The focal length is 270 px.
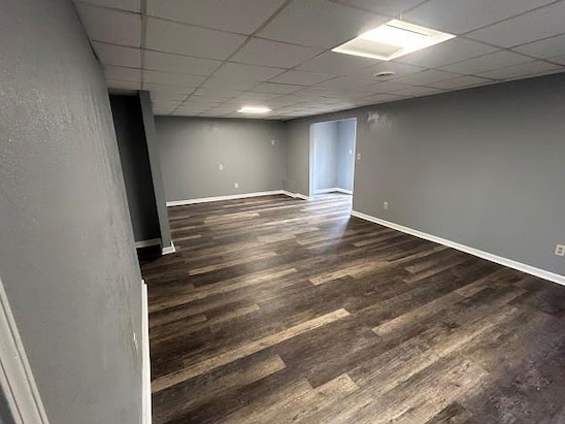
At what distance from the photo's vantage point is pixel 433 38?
189cm

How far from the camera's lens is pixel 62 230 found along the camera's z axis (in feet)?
2.39

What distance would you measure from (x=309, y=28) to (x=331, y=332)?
88.0 inches

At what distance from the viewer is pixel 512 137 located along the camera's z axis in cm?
313

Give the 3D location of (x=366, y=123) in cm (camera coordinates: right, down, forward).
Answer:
(166, -173, 520)

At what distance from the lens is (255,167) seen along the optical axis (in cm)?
764

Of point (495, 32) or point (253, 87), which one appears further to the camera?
point (253, 87)

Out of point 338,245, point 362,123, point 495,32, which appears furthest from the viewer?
point 362,123

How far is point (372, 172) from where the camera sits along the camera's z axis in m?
5.20

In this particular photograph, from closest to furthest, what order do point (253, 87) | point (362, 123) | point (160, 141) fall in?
point (253, 87), point (362, 123), point (160, 141)

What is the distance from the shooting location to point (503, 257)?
11.0 ft

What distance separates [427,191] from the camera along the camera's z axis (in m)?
4.22

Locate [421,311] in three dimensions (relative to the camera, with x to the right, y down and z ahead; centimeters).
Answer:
(132, 94, 246)

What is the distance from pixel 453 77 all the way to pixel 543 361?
276 cm

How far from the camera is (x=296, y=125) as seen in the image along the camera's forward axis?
7.35 meters

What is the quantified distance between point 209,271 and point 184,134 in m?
4.42

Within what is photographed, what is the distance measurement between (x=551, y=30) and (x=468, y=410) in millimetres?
2431

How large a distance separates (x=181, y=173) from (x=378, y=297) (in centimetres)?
565

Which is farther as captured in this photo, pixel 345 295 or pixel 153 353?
pixel 345 295

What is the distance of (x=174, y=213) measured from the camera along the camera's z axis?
6.20 meters

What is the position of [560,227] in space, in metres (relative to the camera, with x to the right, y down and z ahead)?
(3.10, 0.17, 2.83)

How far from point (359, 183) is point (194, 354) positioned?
4479 millimetres

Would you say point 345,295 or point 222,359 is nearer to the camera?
point 222,359
